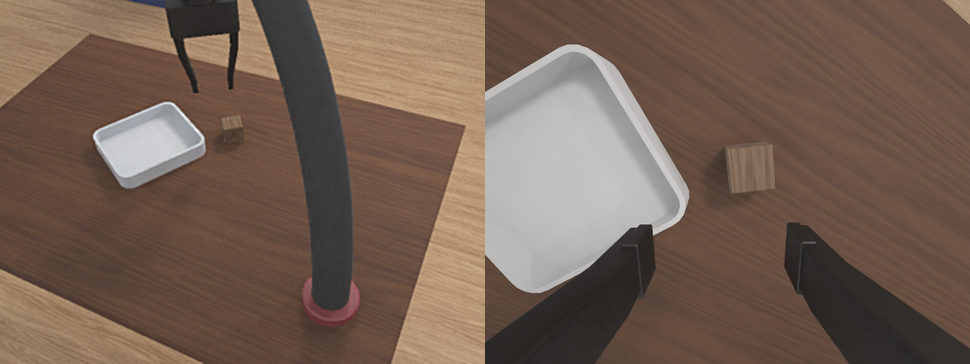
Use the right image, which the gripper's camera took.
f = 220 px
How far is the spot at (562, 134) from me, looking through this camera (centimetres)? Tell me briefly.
The distance between the lens and the spot at (562, 134) is 21.3 cm.

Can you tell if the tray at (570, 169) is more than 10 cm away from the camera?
Yes

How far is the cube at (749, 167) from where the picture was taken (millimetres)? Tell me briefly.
The camera is separated from the cube at (749, 167) by 193 mm.

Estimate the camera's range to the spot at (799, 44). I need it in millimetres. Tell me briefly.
The camera sees the spot at (799, 44) at a depth of 208 mm.

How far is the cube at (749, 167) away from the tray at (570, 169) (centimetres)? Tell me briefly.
The tray at (570, 169) lies at a distance from the cube at (749, 167) of about 17.8 cm.

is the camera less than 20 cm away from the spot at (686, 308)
No

